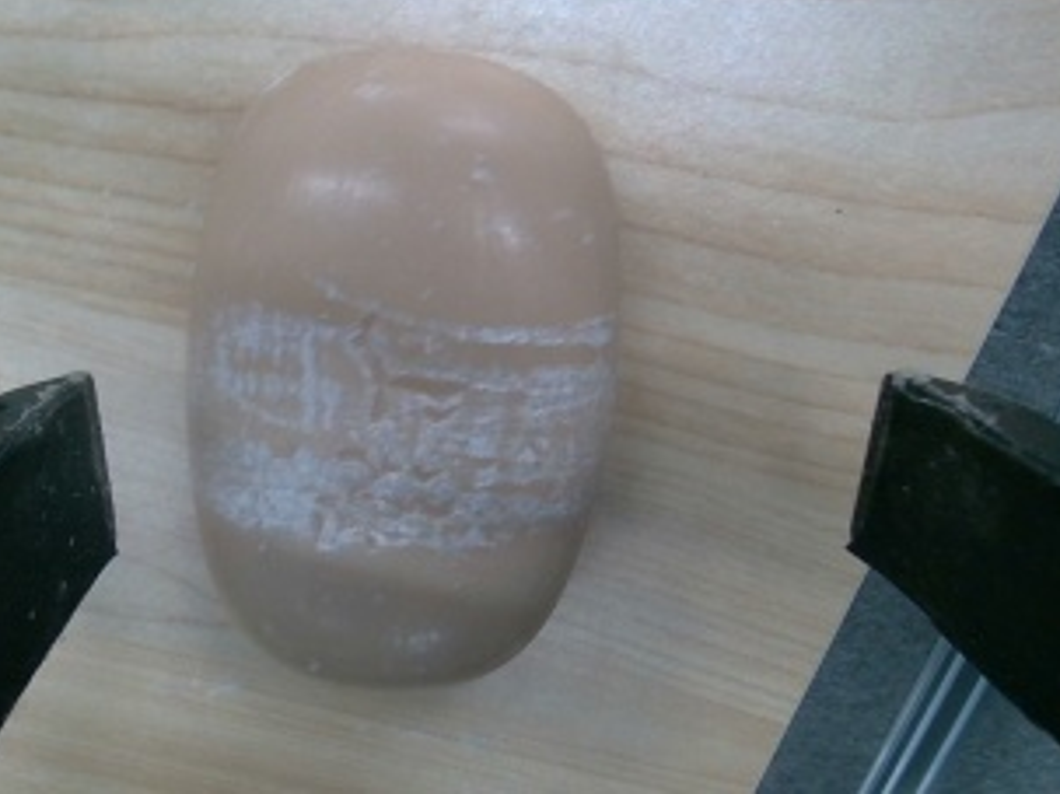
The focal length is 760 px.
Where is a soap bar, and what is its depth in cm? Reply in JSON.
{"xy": [400, 327], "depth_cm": 8.0}
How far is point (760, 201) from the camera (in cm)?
11.2
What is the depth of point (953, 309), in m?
0.116
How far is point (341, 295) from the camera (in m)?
0.078
